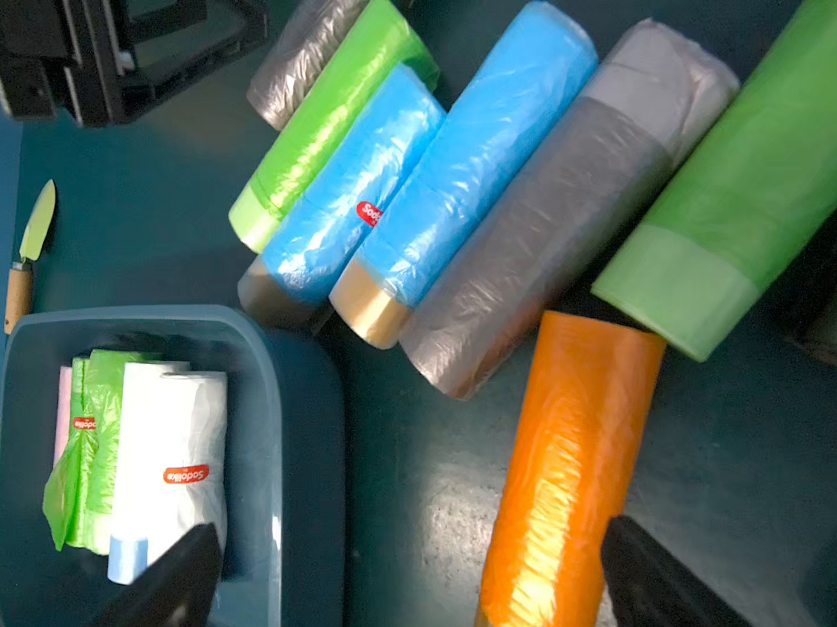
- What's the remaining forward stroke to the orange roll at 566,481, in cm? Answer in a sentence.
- For the fingertips to be even with the orange roll at 566,481, the arm must advance 4.4 cm.
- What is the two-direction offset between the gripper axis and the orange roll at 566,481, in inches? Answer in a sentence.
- The sideways and vertical offset from the gripper's axis to the orange roll at 566,481 is 2.3 in right and 0.9 in down.
